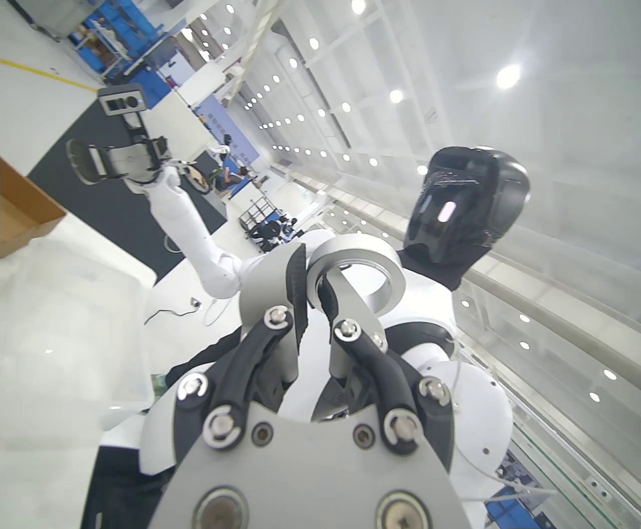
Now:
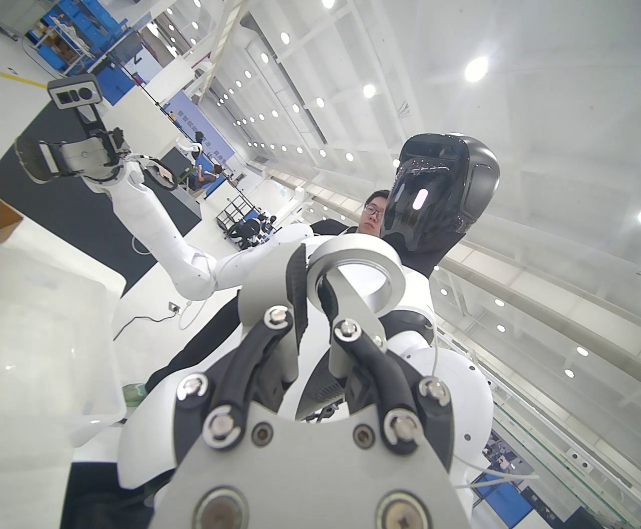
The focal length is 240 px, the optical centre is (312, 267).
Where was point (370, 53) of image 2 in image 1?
[399, 59]
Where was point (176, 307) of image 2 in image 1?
[197, 303]
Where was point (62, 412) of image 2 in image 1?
[94, 397]
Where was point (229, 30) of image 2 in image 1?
[259, 36]
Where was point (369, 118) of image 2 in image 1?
[395, 124]
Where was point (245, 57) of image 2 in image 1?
[274, 62]
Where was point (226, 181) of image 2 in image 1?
[250, 183]
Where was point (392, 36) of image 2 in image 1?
[422, 42]
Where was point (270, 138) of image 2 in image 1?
[294, 141]
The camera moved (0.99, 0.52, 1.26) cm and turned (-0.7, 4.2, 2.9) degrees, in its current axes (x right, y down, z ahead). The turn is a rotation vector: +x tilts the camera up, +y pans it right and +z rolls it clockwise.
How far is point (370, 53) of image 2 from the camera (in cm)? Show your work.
In image 1: (399, 59)
Lens distortion: too large to triangulate
Depth by eye ≈ 380.4 cm
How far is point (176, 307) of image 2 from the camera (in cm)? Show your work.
In image 1: (197, 303)
Lens distortion: small
With the camera's turn undone = (197, 303) rotated by (0.7, -4.2, -2.9) degrees = (177, 308)
Parallax in x = 177 - 176 = 1 px, too small to triangulate
Depth by eye ≈ 221.7 cm
